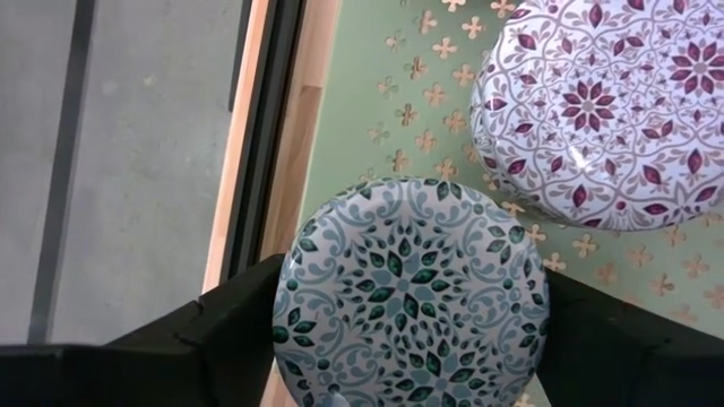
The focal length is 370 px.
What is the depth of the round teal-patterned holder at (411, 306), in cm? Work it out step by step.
Physical size ~ 6.0 cm
Edge pixels: (277, 292), (546, 292)
Size in the image = 546 - 277 = 269 px
Depth = focal length * physical size / size in the image = 370 * 6.0 / 269 = 8.3 cm
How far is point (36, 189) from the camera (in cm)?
127.3
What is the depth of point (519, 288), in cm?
8.1
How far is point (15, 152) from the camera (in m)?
1.282
